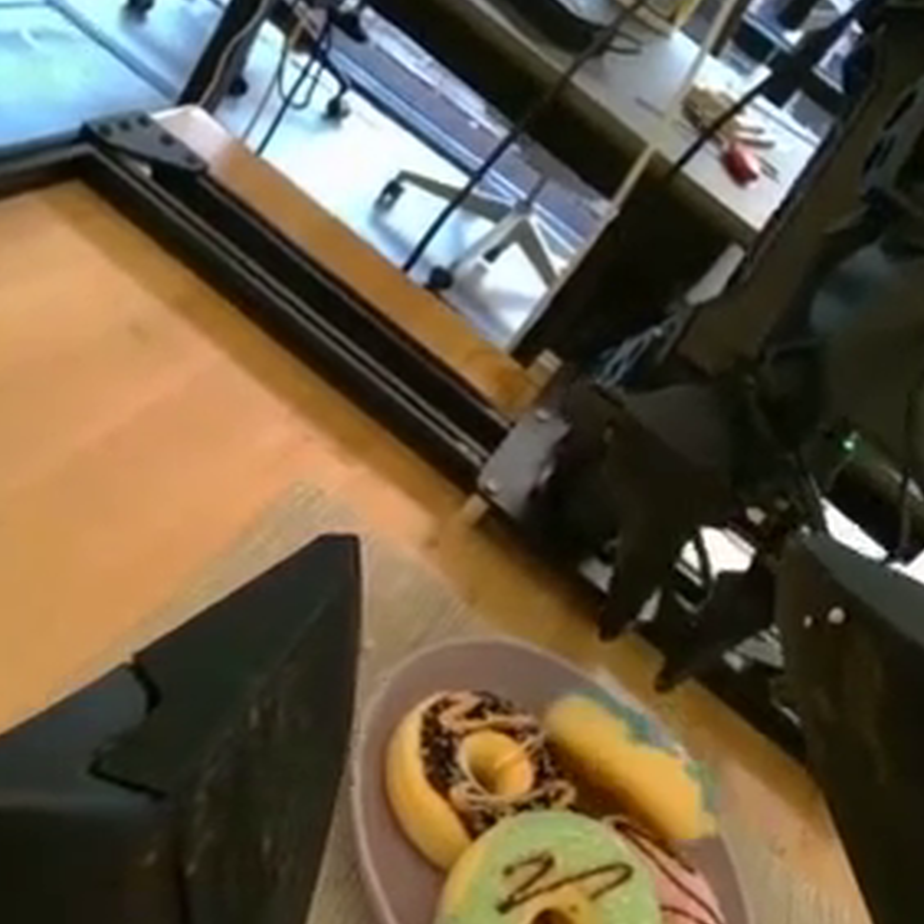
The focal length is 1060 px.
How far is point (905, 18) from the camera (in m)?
0.581
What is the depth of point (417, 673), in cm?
47.9
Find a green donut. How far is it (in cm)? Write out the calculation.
Location: (545, 899)
Edges: (443, 889), (653, 889)
Apparent size = 653 - 443 = 210 px
Actual size ≈ 7.9 cm
Distance from the camera = focal length × actual size / apparent size = 1060 × 7.9 / 210 = 39.9 cm
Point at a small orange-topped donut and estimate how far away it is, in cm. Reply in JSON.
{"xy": [473, 768], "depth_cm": 43.6}
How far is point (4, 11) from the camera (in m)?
2.736
